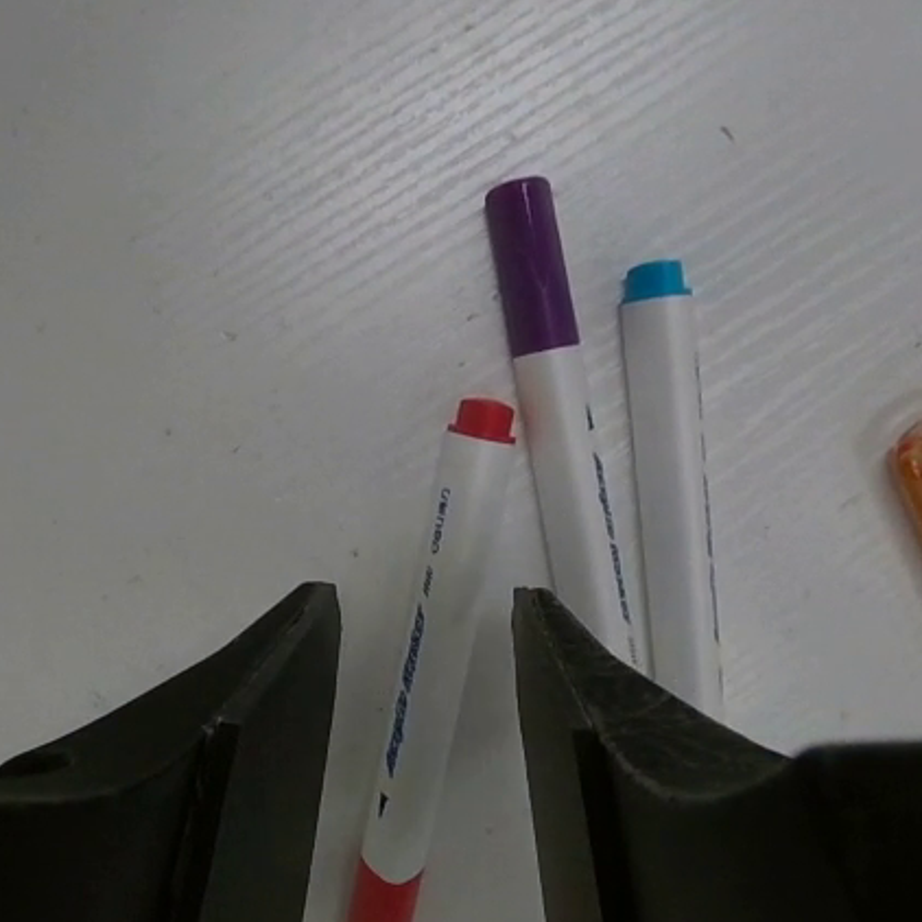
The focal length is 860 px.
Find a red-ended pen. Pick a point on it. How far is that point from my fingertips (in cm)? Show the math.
Where the fingertips would meet: pixel (422, 603), depth ~ 14.9 cm
Red-ended pen: pixel (477, 448), depth ~ 16.0 cm
Ahead = object depth - fingertip depth = 16.0 - 14.9 = 1.1 cm
Right of the fingertips ~ 1.0 cm
Down from the fingertips ~ -2.8 cm
Total distance = sqrt(ahead**2 + right**2 + down**2) = sqrt(1.1**2 + 1.0**2 + (-2.8)**2) = 3.2 cm
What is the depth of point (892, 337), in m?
0.163
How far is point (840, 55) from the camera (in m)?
0.156
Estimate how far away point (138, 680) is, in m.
0.165
